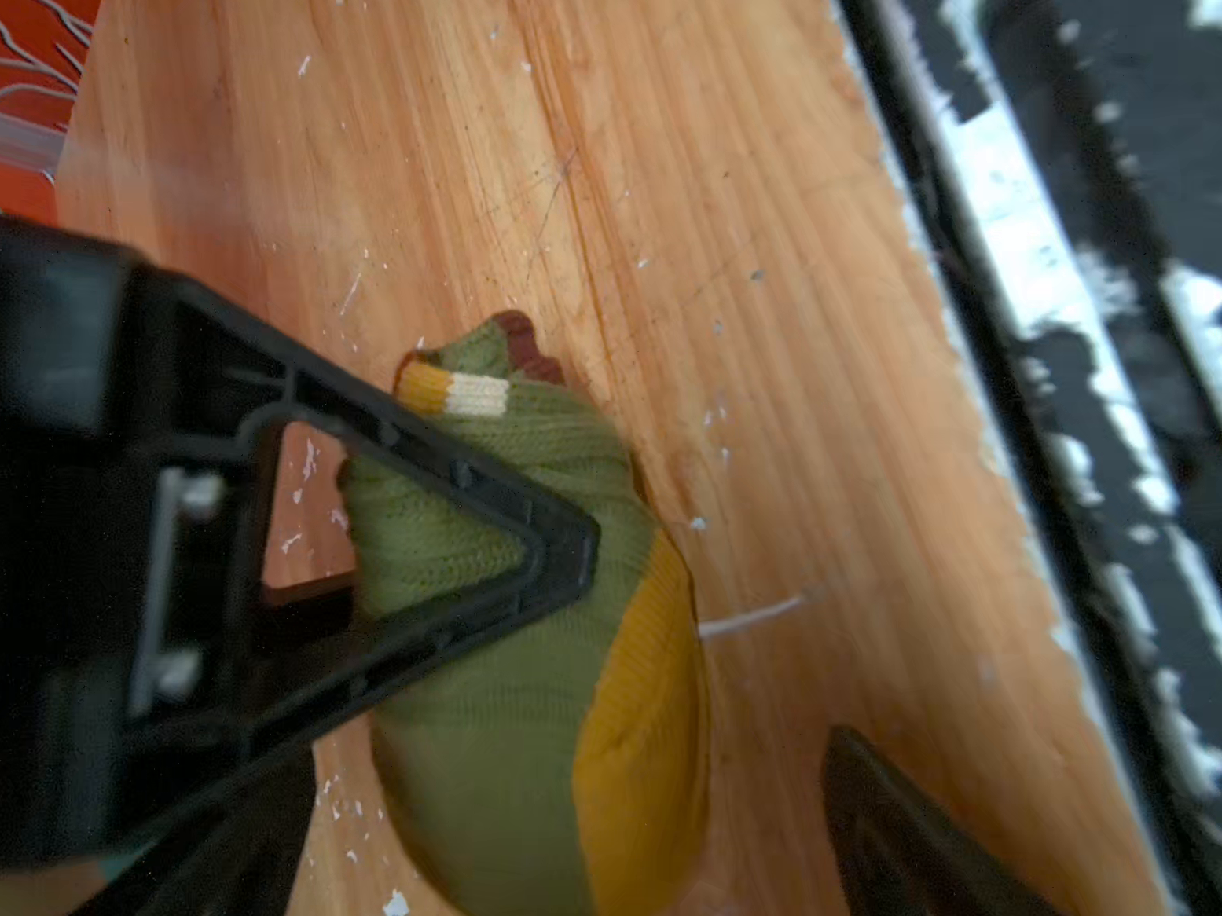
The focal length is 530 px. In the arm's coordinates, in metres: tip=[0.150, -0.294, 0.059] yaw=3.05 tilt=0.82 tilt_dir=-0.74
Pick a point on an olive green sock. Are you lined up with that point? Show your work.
Olive green sock: at (512, 668)
Going straight down, the gripper lands at: (578, 745)
Offset right in the image: about -0.009 m
Offset up in the image: about 0.013 m
Image right, in the arm's axes = (cos(yaw), sin(yaw)) = (cos(3.05), sin(3.05)) = (-0.996, 0.091)
Image up, in the arm's axes = (-sin(yaw), cos(yaw)) = (-0.091, -0.996)
Move = offset right * image right + offset up * image up = -0.009 * (-0.996, 0.091) + 0.013 * (-0.091, -0.996) = (0.008, -0.014) m
Goal = tip + move = (0.150, -0.294) + (0.008, -0.014) = (0.158, -0.308) m
Distance to move = sqrt(0.008^2 + (-0.014)^2) = 0.016 m
Lined up (within 0.02 m)? 0.016 < 0.02, so yes
